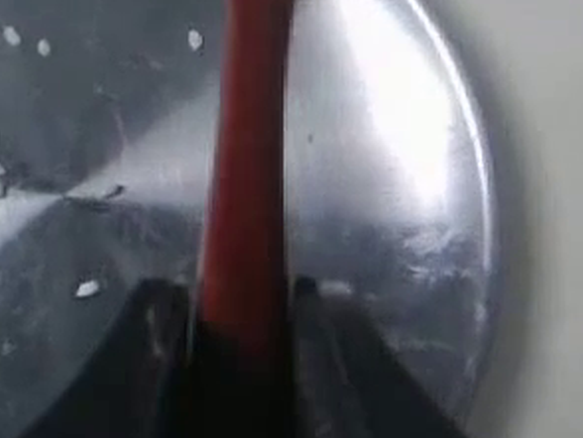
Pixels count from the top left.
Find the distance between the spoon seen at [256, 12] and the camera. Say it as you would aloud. four inches
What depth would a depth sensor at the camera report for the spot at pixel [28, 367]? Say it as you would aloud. eight inches
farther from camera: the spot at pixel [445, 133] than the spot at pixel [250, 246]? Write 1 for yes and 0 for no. 1
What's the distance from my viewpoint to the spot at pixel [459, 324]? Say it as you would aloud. eight inches
